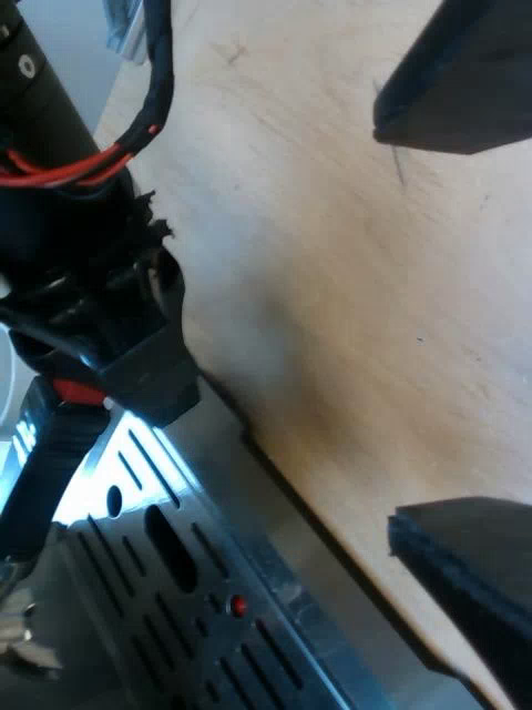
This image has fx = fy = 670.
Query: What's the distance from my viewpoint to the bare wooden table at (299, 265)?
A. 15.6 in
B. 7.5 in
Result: A
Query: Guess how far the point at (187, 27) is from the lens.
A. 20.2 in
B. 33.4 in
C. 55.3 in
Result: A
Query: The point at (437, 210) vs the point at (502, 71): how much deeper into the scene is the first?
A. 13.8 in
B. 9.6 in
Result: B
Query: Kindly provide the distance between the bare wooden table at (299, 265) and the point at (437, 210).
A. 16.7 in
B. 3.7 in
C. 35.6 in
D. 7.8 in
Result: B
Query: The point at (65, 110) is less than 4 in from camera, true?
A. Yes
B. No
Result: B
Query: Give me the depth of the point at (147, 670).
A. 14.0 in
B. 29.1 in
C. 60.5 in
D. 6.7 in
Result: A
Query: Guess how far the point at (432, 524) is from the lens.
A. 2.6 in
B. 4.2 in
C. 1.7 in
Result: B
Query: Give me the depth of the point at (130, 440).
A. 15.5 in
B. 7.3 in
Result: A
